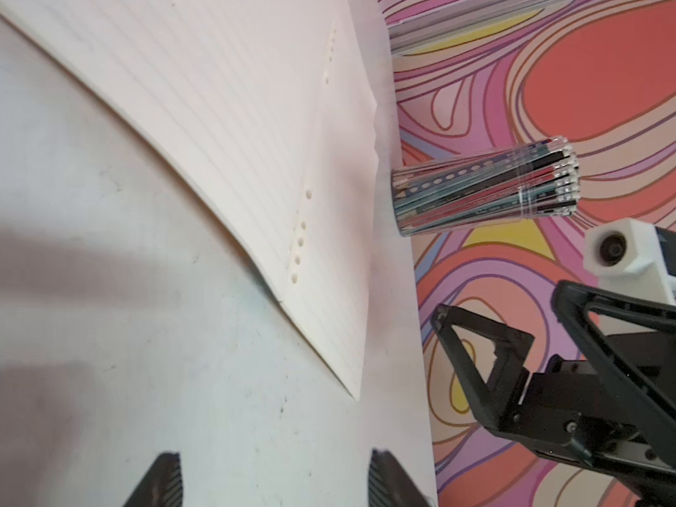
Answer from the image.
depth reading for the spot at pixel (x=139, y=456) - 11.4 cm.
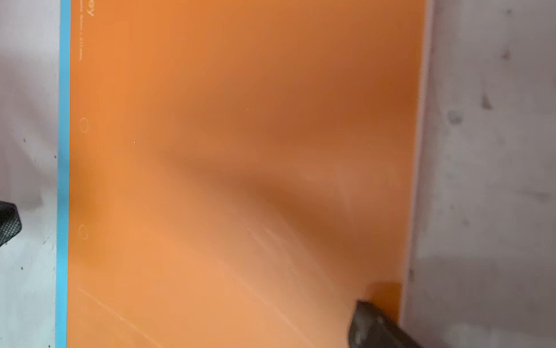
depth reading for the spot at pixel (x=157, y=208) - 14.8 cm.
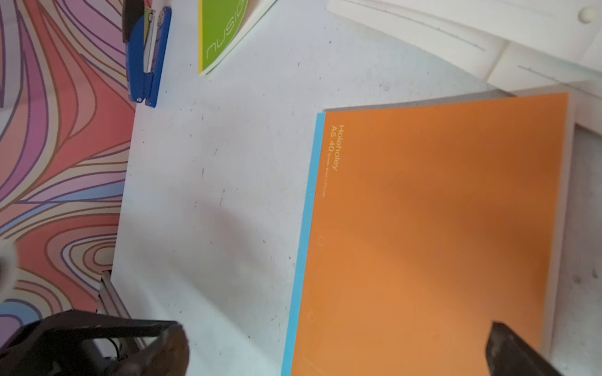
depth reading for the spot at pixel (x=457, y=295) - 14.2 cm.
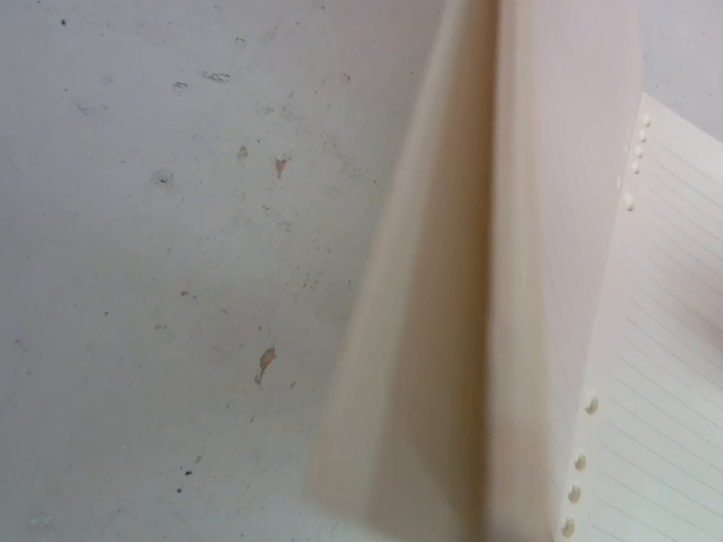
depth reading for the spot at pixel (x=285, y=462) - 17.1 cm.
